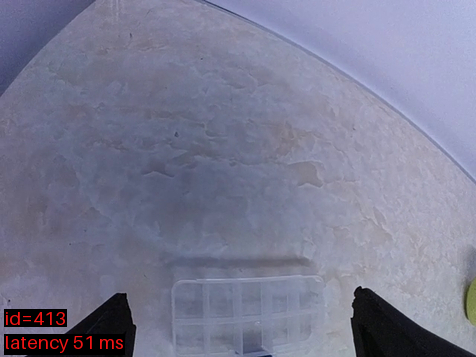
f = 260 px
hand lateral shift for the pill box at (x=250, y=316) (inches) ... right 0.3
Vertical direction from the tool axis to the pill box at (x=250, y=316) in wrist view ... down
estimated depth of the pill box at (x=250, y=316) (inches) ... 7.9
